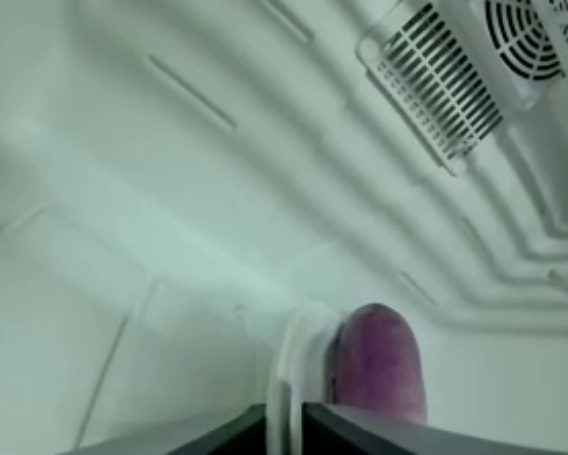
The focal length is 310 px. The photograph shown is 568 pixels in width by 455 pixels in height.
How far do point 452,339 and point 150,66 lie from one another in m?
0.300

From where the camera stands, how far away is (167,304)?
148 mm

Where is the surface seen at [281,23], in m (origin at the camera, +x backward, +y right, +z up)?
(-0.141, -0.001, 0.102)

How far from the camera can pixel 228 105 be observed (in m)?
0.156

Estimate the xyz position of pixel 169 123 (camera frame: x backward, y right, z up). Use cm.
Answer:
(-15.6, -6.0, 5.5)

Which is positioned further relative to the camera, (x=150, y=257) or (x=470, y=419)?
(x=470, y=419)

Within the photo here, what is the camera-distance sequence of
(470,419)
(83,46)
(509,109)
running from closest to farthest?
(83,46) → (509,109) → (470,419)

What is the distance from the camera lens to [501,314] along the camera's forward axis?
0.223 meters

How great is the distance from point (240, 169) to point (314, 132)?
0.046 metres

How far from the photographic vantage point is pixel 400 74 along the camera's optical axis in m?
0.157

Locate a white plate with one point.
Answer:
[284,400]

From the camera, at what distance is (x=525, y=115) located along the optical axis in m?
0.167

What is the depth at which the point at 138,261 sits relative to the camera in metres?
0.152

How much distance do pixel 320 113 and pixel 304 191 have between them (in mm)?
46

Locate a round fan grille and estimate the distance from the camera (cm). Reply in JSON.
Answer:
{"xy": [499, 31], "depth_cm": 13.7}

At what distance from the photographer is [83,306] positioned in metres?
0.114

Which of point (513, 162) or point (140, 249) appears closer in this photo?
point (140, 249)

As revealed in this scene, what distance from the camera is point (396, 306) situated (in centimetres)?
23.0

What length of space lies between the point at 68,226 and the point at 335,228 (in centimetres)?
15.1
